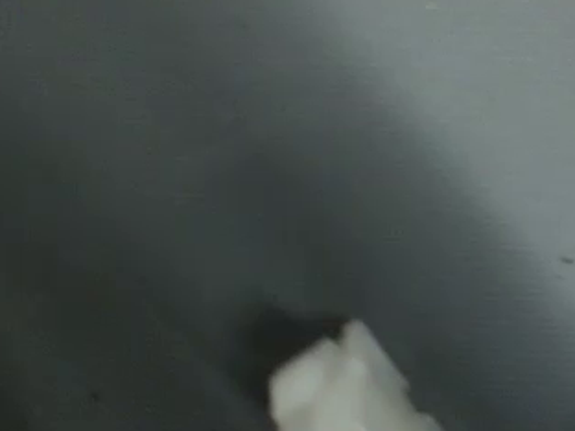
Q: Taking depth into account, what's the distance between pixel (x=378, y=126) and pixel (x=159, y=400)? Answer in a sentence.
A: Pixel (x=159, y=400) lies at a distance from pixel (x=378, y=126) of about 4.1 cm.
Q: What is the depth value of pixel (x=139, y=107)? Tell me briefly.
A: Pixel (x=139, y=107) lies at roughly 12.2 cm from the camera.
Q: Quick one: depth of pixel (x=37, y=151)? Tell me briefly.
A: Pixel (x=37, y=151) is at a depth of 12.5 cm.
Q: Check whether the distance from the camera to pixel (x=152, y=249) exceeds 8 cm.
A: Yes.
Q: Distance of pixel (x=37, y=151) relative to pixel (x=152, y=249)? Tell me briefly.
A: The straight-line distance between pixel (x=152, y=249) and pixel (x=37, y=151) is 1.6 cm.
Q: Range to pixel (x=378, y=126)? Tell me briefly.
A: The distance from the camera to pixel (x=378, y=126) is 11.9 cm.
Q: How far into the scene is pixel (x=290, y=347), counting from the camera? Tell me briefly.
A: The picture puts pixel (x=290, y=347) at a depth of 12.7 cm.
